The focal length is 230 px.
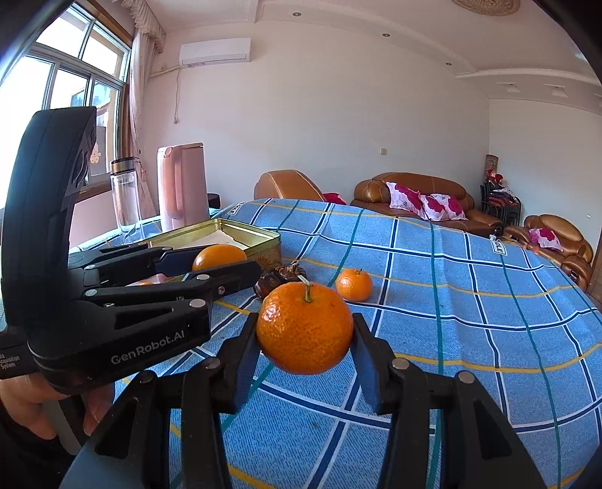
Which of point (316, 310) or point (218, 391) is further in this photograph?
point (316, 310)

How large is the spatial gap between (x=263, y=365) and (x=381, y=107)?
3.168 meters

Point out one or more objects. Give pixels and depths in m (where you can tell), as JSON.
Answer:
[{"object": "clear bottle", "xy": [126, 196]}, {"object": "stemmed mandarin", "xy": [305, 328], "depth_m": 0.090}, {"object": "pink kettle", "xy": [183, 184], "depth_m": 0.464}]

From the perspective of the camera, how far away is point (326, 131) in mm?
2399

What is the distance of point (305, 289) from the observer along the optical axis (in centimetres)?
10.3

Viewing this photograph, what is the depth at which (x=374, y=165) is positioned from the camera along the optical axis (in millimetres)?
2694

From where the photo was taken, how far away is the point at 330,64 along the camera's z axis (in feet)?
6.630

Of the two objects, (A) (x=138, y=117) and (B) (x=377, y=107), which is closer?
(A) (x=138, y=117)

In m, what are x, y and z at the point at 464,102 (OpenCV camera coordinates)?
(2.720, -2.644, 2.508)

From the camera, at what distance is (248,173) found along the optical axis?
242.1 cm

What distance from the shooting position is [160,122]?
73.91 inches

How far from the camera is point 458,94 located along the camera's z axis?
2438mm

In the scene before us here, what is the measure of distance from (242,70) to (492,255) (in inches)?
109.87

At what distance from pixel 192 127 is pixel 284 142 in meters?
1.073

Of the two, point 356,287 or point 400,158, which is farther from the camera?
point 400,158

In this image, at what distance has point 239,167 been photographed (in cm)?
236.8

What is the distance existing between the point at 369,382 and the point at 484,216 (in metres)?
3.676

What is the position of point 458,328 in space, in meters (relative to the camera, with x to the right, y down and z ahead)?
(0.184, 0.083, 0.221)
